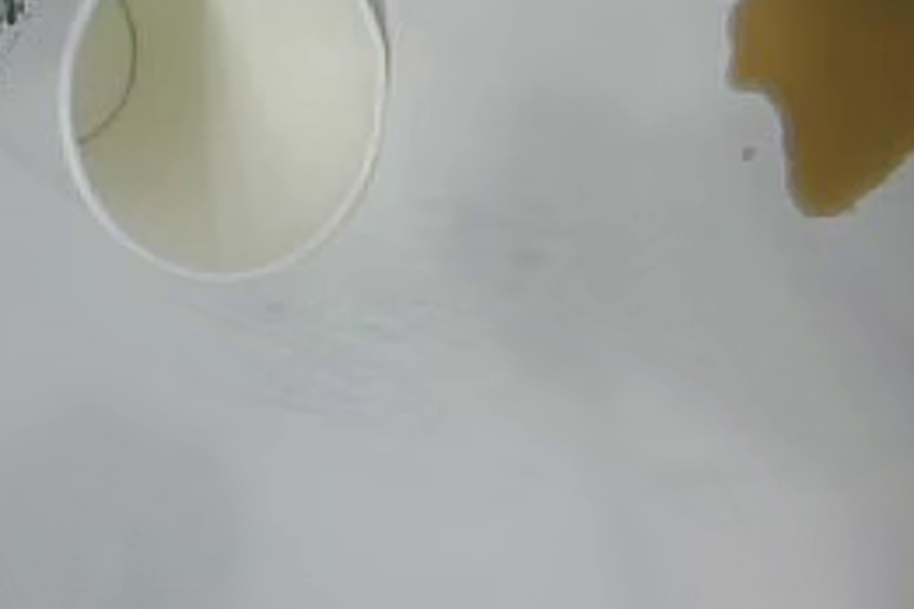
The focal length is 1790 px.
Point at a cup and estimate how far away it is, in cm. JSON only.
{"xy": [183, 68], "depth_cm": 48.2}
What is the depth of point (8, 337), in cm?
54.1
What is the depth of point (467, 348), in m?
0.421
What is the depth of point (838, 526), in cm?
35.9
